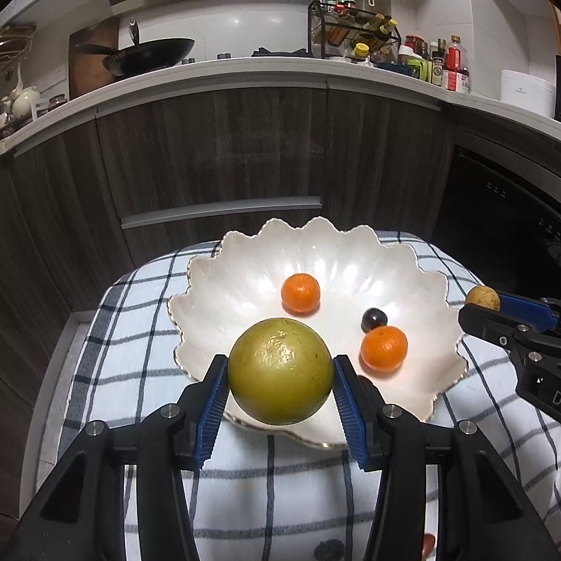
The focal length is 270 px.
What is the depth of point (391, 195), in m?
0.72
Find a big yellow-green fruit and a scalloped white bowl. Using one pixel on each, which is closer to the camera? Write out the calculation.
Big yellow-green fruit: pixel (279, 363), depth ≈ 9.7 cm
Scalloped white bowl: pixel (234, 289), depth ≈ 30.6 cm
Compare the depths: 9.7 < 30.6
Closer: big yellow-green fruit
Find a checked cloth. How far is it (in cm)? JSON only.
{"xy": [267, 497], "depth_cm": 16.2}
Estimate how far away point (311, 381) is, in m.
0.10
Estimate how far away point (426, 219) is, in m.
0.79
